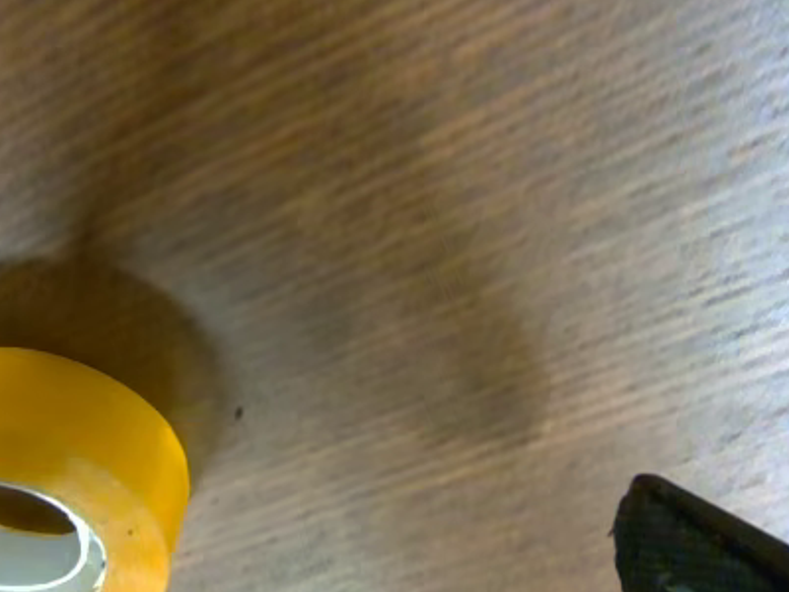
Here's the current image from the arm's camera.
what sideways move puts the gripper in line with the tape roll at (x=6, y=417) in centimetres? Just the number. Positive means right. -4.2
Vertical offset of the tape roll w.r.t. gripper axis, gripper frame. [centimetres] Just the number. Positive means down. -1.3
